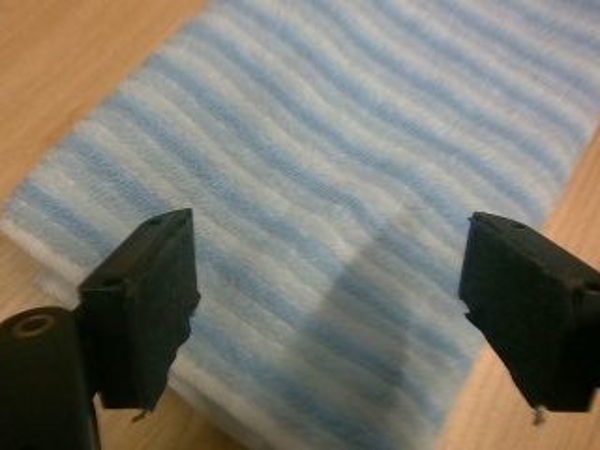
**Give an estimate of the distance between the point at (x=285, y=207) and the point at (x=488, y=426).
A: 9.9cm
B: 19.7cm
C: 39.2cm
D: 4.9cm**
A

**Depth to the point at (x=488, y=426), please.
A: 13.3cm
B: 24.0cm
C: 7.4cm**
A

**Which one is farther, camera-wise: the point at (x=255, y=422) or the point at (x=160, y=47)?
A: the point at (x=160, y=47)
B: the point at (x=255, y=422)**
A

**Not the pixel distance, the real one: how far is the point at (x=160, y=47) from the point at (x=269, y=229)?
A: 8.4cm
B: 15.7cm
C: 29.5cm
D: 4.5cm**
A

